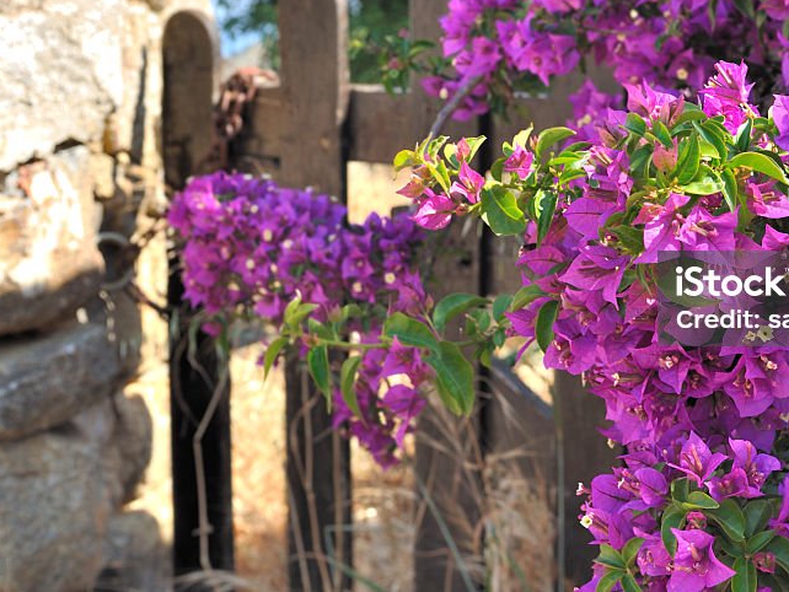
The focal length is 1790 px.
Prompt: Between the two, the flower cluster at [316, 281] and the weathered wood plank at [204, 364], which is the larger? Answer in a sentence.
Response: The weathered wood plank wins.

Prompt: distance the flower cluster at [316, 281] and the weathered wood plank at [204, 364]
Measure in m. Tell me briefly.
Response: Roughly 0.70 metres in a straight line.

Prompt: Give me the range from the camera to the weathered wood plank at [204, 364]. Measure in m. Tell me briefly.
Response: Estimated at 2.65 metres.

